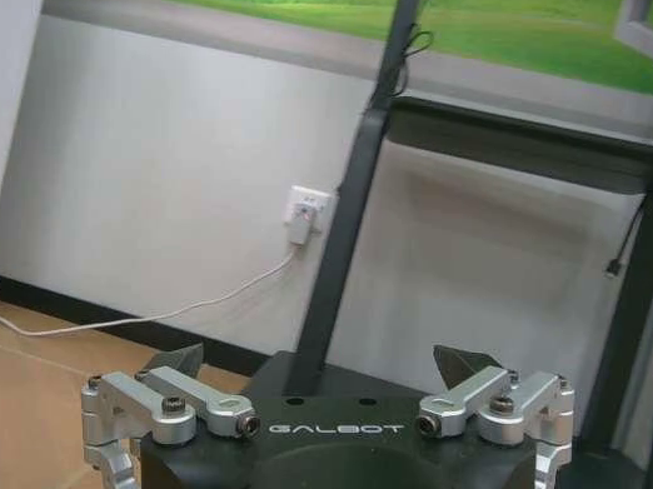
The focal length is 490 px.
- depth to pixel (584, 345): 102.9 centimeters.
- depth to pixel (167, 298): 109.5 centimeters.
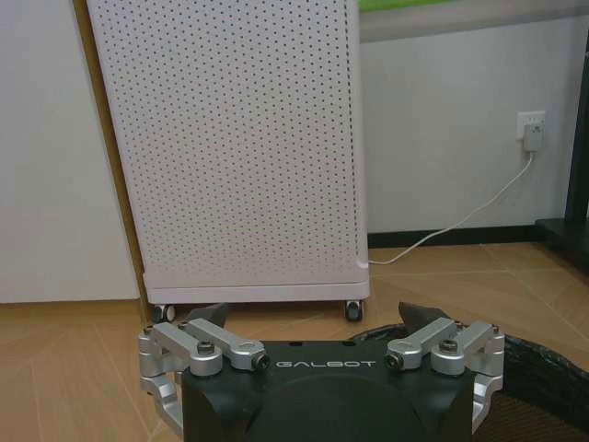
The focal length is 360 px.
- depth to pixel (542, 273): 101.7 centimeters.
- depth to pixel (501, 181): 120.2 centimeters.
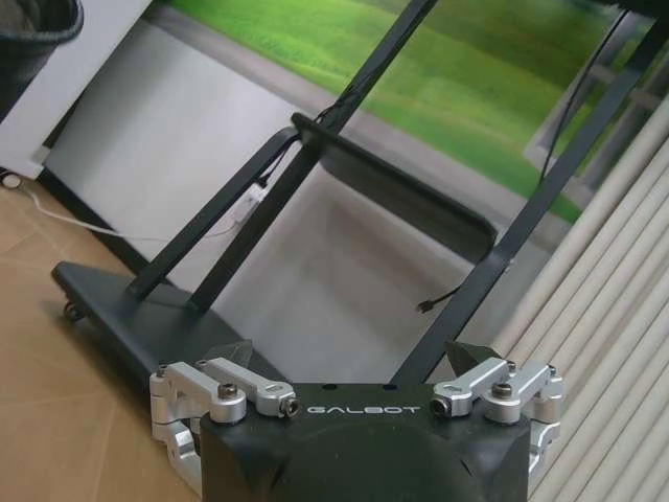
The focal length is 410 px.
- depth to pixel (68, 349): 67.8 centimeters.
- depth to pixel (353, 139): 113.3 centimeters.
